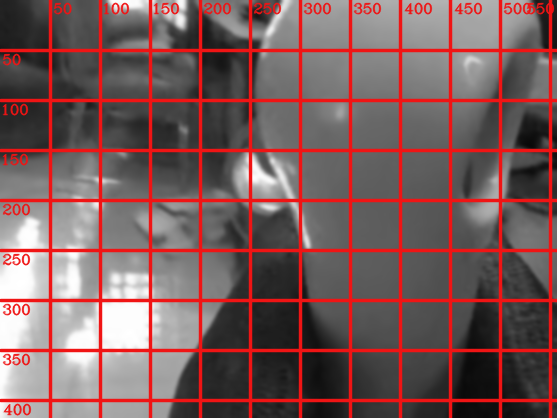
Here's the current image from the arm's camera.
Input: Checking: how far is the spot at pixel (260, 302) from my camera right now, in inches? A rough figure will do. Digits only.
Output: 3
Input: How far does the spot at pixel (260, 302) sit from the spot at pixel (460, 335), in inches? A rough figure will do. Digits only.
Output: 1
